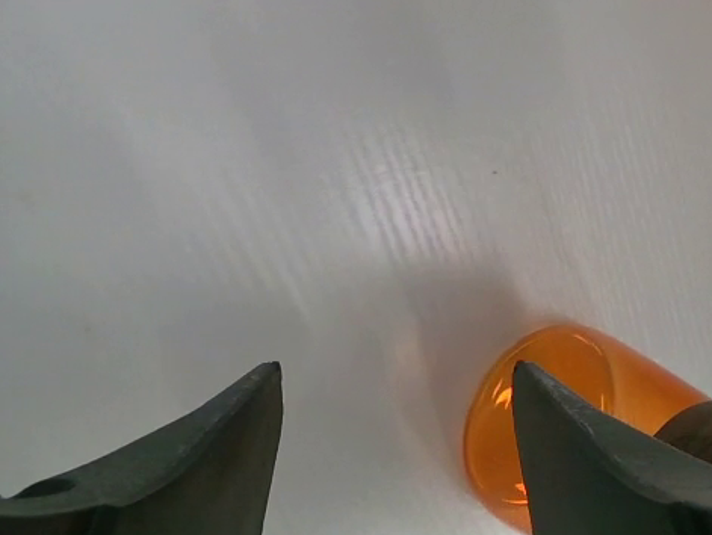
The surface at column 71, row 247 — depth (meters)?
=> around 0.173 m
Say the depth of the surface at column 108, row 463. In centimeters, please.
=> around 8.7 cm
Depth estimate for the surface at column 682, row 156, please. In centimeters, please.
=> around 25.5 cm
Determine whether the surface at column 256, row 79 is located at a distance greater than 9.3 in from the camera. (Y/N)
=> N
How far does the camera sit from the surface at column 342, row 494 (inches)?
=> around 8.4 in
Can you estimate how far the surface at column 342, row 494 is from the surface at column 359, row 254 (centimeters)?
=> around 9.0 cm
